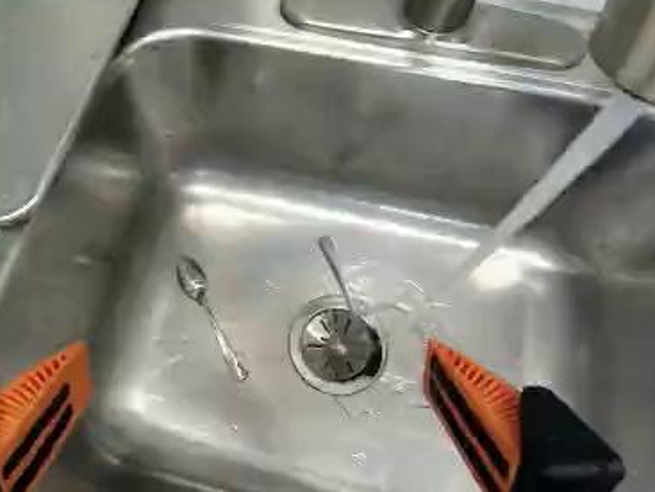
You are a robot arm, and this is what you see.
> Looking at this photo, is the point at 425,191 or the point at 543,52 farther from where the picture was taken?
point at 425,191
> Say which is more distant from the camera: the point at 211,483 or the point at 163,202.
point at 163,202
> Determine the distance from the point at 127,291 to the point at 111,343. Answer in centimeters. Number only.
6.0
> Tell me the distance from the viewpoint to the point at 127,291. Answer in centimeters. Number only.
45.5
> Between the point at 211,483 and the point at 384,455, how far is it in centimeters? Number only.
18.6
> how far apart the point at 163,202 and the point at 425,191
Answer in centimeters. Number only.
30.8
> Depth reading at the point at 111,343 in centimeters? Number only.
43.5
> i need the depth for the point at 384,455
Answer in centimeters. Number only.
46.7
